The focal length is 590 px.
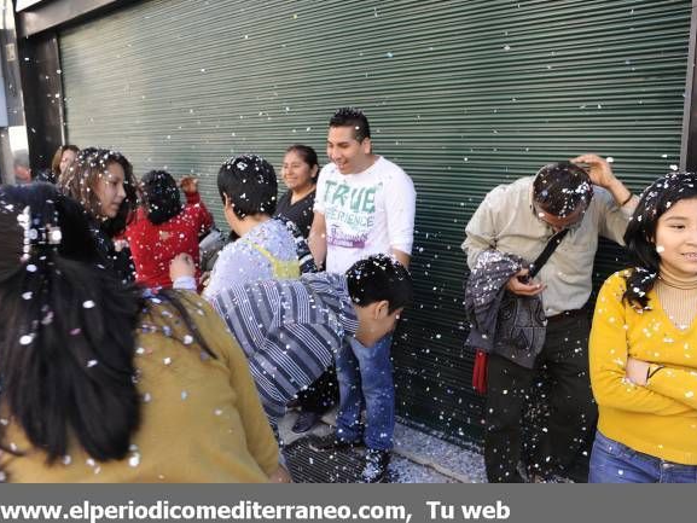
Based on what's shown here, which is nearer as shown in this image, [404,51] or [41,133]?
[404,51]

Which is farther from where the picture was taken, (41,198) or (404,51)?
(404,51)

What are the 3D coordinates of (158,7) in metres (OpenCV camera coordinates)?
(-1.97, -2.63, 6.18)

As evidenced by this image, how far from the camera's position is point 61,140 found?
8.50m

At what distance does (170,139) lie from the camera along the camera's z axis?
255 inches

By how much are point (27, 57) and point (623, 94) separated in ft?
27.3

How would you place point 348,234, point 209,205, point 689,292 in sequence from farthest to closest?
point 209,205 → point 348,234 → point 689,292

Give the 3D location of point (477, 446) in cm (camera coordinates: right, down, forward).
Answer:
(83, 118, 379)

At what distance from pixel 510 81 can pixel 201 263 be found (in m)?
2.56

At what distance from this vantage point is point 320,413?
14.4 feet

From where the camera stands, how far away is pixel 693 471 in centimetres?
204

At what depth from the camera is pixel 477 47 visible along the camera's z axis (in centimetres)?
356

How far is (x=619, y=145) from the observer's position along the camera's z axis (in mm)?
3045

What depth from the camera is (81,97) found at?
7913mm

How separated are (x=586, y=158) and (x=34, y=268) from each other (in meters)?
2.45

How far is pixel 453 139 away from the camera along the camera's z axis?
3.78 m

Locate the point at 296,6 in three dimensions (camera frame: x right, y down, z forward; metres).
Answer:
(-0.41, -2.01, 4.69)

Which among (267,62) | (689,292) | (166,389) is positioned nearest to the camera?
(166,389)

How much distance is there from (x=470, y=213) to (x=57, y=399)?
304 cm

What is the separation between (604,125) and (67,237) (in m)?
2.75

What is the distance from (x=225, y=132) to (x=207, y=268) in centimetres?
175

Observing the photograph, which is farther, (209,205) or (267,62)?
(209,205)

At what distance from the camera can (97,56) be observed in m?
7.35
